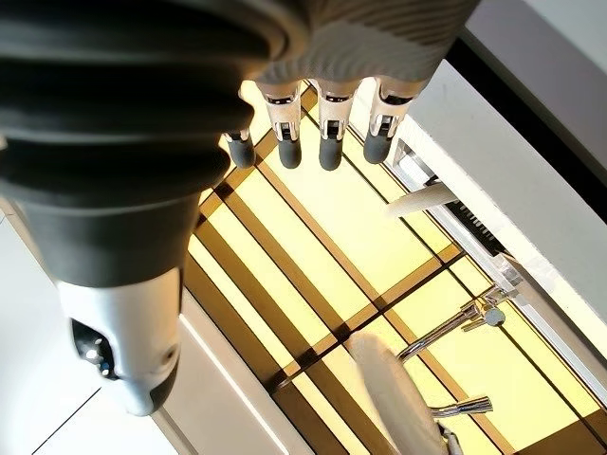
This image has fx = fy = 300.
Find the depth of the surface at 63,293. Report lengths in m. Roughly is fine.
0.06 meters.
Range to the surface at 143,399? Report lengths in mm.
81 millimeters.
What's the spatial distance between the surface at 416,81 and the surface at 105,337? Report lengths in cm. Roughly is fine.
11 centimeters.
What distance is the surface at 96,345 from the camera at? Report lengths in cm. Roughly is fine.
7 centimeters.
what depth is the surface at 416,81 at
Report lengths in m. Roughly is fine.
0.09 meters.
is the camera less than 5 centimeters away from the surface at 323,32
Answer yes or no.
No.
